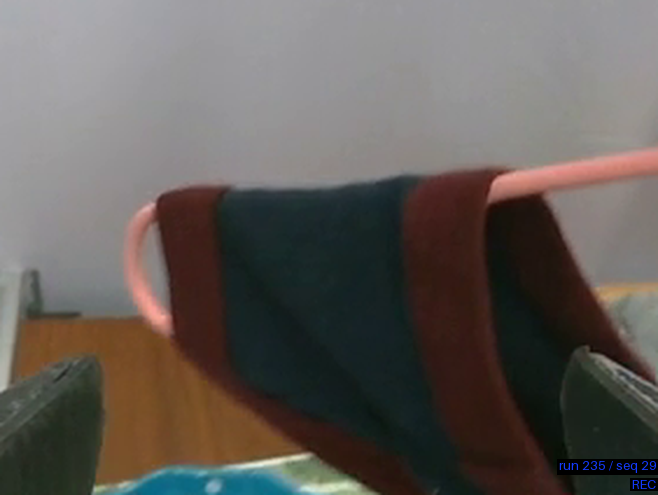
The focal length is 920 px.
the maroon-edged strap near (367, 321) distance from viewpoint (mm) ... 185
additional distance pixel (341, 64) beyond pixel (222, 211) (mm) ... 373
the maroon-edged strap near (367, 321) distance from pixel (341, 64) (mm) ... 402
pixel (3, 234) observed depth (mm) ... 615
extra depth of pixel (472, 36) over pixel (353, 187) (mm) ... 384
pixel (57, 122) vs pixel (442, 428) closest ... pixel (442, 428)
